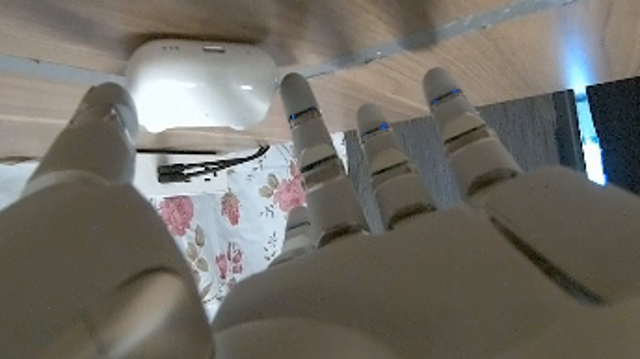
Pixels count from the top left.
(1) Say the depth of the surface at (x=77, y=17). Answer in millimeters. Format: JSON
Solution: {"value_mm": 121}
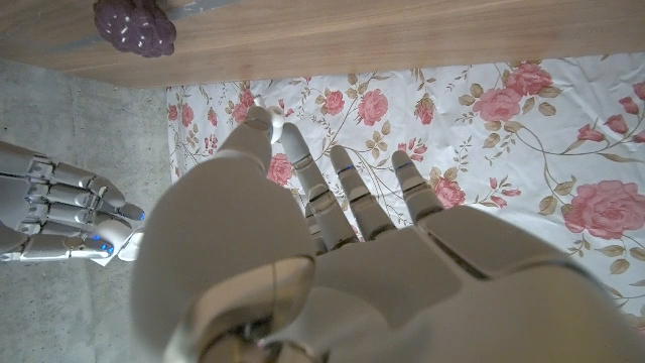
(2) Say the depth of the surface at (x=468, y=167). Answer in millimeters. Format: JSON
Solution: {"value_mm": 394}
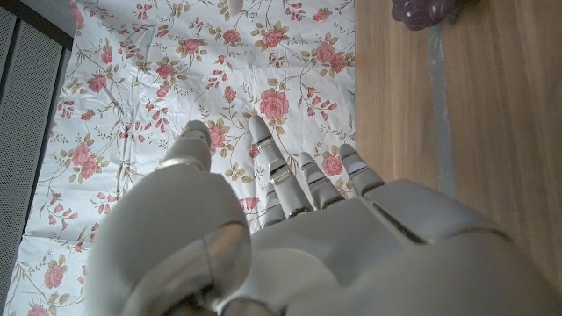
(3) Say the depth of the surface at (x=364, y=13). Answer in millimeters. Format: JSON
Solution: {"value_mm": 435}
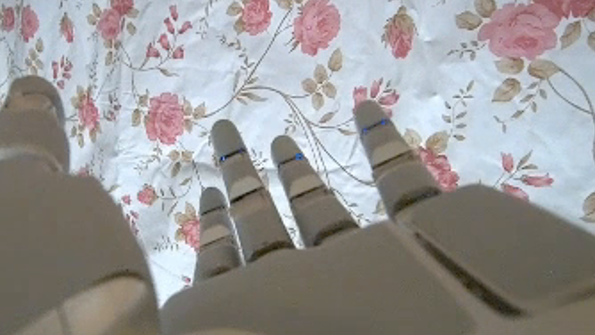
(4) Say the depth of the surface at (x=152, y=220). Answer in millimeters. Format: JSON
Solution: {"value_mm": 640}
